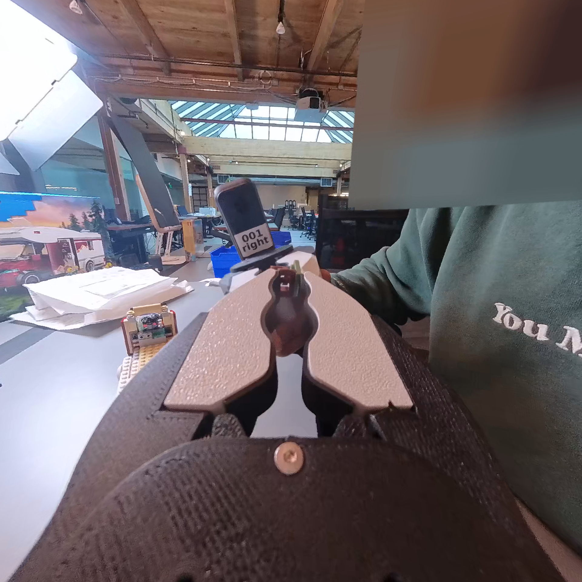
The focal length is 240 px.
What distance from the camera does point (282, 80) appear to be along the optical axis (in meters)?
4.271

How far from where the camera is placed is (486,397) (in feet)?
0.659

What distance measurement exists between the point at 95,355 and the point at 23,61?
1.716 ft

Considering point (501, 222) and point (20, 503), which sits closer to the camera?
point (20, 503)

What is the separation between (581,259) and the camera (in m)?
0.156

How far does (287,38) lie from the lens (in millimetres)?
3606

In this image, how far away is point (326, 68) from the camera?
13.644ft

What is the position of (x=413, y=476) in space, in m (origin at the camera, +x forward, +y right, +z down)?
(0.047, 0.024, 0.036)

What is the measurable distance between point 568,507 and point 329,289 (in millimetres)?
194

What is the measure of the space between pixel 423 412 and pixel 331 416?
0.025 metres

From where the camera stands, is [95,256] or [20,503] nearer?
[20,503]

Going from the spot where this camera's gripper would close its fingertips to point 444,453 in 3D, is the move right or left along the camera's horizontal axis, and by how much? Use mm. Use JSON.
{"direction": "right", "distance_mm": 35}

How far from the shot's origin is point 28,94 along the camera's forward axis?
46.7cm

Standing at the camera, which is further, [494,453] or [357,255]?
[357,255]

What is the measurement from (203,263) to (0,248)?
72.0 cm

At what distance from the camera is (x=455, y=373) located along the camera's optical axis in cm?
23.5

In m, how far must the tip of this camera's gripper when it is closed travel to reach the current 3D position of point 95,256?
0.647

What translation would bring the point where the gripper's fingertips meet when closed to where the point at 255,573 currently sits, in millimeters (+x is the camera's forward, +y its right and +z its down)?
(-107, -5, 52)

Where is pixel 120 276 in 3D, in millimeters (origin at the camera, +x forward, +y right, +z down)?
(553, -386, -32)

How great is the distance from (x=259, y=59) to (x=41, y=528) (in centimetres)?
562.3

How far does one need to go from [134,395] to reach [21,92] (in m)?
0.731

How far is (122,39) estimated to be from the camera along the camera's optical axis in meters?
3.669

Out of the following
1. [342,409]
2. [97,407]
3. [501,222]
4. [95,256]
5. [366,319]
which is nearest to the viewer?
[342,409]

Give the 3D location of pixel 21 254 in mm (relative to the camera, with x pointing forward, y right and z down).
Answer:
(460, -508, -68)

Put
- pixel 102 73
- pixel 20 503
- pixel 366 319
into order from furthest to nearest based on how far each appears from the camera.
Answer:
pixel 102 73 → pixel 20 503 → pixel 366 319

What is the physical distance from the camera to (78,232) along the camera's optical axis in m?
0.547

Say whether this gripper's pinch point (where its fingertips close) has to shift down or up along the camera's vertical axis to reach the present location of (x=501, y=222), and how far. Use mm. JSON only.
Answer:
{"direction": "up", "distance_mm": 53}
